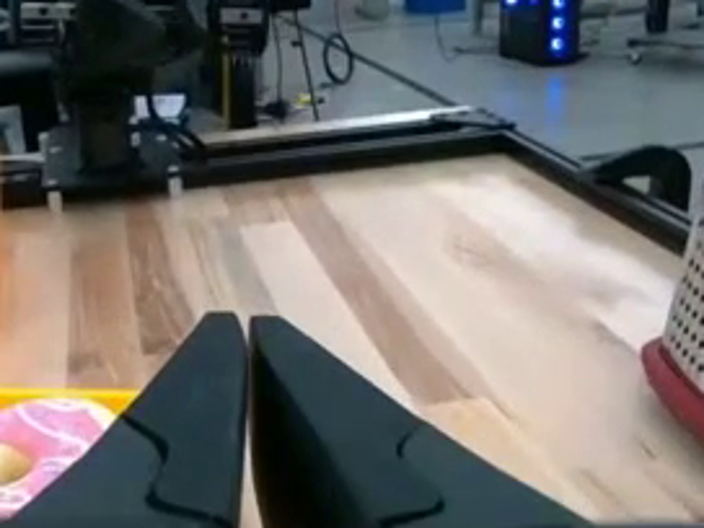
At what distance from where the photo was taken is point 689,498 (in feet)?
1.281

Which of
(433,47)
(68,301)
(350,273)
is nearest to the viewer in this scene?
(68,301)

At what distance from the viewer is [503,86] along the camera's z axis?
3.642 m

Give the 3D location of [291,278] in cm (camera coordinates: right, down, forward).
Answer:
(-4.3, 0.9, 57.2)

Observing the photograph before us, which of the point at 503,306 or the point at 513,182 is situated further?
the point at 513,182

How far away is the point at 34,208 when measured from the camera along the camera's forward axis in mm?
685

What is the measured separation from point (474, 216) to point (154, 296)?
0.262m

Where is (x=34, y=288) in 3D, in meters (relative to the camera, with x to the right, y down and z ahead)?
(-0.217, 0.018, 0.549)

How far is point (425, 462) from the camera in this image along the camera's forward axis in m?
0.071

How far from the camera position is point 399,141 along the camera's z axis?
2.624ft

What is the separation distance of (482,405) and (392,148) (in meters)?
0.382

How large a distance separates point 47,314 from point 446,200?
0.335 m

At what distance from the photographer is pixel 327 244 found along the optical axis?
2.039 feet

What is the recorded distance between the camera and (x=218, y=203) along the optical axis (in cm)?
69.7

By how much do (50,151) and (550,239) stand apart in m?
0.430

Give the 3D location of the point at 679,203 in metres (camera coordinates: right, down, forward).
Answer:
(0.238, -0.048, 0.693)

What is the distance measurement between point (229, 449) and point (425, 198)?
25.42 inches

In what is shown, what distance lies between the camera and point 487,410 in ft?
1.448

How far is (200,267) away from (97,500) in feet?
1.741

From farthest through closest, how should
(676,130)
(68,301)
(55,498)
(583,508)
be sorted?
(676,130) > (68,301) > (583,508) > (55,498)

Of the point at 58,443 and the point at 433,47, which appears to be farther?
the point at 433,47

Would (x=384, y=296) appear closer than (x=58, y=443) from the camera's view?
No

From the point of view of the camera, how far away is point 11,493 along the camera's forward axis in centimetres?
26.8
